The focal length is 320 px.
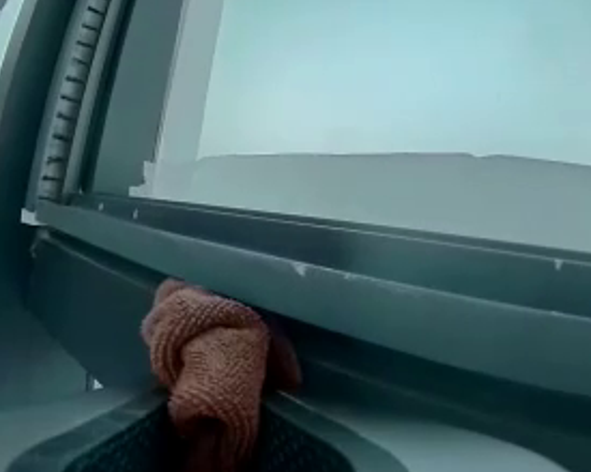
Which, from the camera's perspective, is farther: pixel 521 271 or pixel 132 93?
pixel 132 93

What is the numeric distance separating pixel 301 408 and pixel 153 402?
0.039 m

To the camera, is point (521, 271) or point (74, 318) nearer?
point (521, 271)

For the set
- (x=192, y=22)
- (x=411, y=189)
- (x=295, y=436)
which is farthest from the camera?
(x=192, y=22)

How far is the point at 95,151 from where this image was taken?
198 millimetres

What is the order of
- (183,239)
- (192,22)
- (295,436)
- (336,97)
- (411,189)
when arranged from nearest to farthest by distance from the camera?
(295,436), (183,239), (411,189), (336,97), (192,22)

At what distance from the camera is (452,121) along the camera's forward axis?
0.146m

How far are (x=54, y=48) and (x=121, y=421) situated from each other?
0.882ft

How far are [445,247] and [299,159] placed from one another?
0.111 meters

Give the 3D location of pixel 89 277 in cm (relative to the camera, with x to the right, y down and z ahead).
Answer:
(-11.4, 2.5, 15.8)

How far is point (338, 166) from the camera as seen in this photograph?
0.172 metres

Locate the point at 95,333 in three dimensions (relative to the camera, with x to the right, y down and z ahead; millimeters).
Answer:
(-107, 56, 153)

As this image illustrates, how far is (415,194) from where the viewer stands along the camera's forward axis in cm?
15.2

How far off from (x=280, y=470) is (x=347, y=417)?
0.074 feet

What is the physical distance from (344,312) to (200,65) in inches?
9.02

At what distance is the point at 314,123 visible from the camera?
7.08 inches

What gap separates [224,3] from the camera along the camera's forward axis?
8.73 inches

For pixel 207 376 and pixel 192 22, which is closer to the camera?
pixel 207 376

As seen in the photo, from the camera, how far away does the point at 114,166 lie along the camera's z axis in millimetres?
212

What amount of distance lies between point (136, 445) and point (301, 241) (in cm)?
7.5

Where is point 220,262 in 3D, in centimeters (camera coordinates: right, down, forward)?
(-2.2, 0.8, 9.5)

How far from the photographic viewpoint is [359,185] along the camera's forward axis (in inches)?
6.52

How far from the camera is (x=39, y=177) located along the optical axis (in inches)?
6.84
